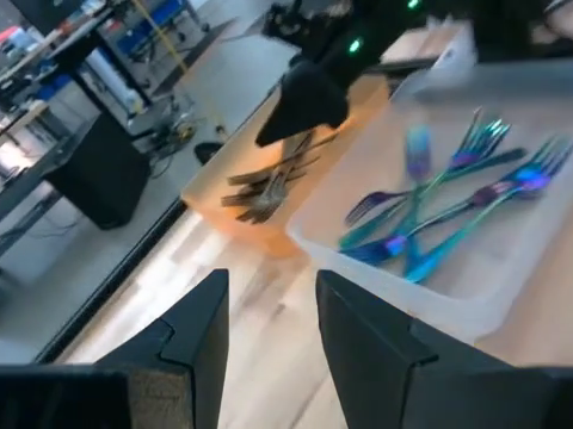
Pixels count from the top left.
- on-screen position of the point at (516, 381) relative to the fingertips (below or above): below
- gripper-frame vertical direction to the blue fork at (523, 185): down
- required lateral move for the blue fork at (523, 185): right
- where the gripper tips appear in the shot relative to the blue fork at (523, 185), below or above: below
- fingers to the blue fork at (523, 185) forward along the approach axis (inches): 9.2
